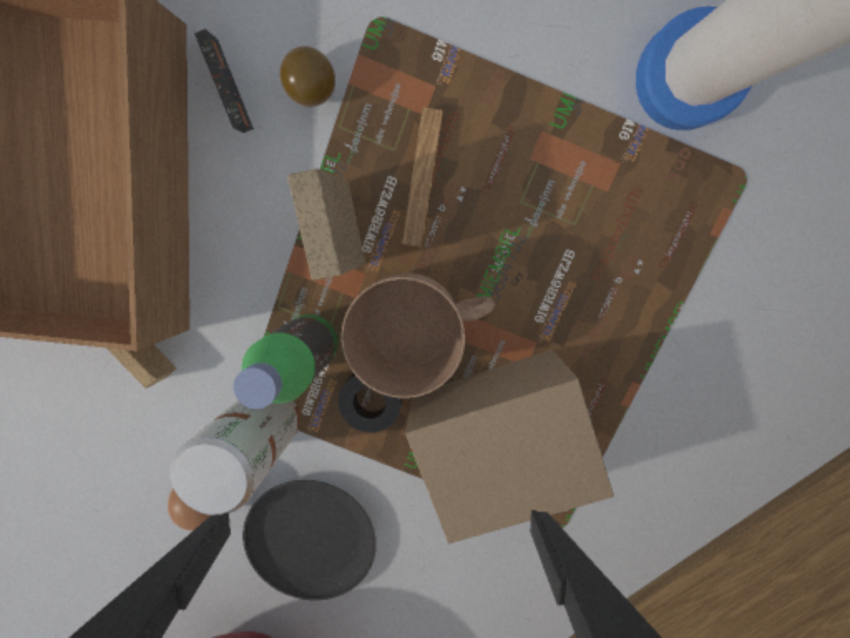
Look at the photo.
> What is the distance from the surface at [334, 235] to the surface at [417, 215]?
About 10.4 centimetres.
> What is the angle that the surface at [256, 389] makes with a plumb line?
About 90°.
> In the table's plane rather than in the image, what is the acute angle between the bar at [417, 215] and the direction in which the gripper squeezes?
About 81°.
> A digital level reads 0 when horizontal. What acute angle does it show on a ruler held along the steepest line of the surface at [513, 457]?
About 0°.
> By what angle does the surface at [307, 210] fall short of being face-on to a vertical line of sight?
About 0°.
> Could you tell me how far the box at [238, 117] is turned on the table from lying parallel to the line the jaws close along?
About 70°.
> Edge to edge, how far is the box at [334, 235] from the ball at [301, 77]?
About 6.4 centimetres.
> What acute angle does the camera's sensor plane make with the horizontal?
About 12°.
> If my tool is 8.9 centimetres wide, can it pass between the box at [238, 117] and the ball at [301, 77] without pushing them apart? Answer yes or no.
No.
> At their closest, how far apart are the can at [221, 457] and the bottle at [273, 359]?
About 3.1 centimetres.
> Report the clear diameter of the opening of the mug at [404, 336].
About 9.6 centimetres.
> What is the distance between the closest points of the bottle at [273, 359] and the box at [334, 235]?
About 5.3 centimetres.
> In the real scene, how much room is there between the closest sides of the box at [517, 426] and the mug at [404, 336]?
About 2.3 centimetres.
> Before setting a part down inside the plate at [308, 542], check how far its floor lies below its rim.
About 1.1 centimetres.
